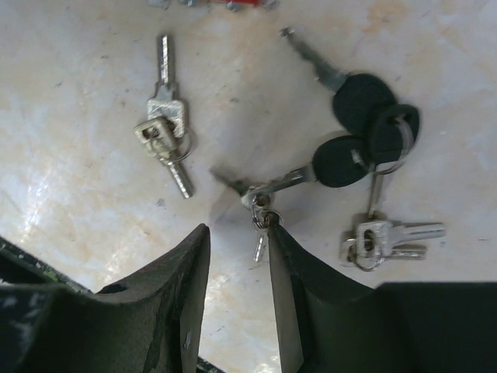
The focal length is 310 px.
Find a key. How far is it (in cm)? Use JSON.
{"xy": [361, 93], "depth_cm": 11.6}
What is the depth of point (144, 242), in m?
0.167
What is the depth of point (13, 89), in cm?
14.0
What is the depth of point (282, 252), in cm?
10.4
